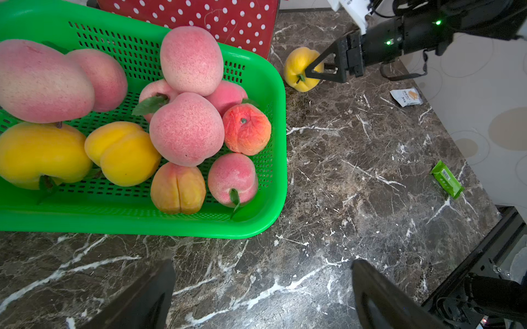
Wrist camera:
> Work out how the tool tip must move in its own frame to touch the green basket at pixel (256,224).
left: 6 millimeters, down: 71 millimeters, forward: 103 millimeters
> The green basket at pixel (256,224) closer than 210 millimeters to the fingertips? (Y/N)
Y
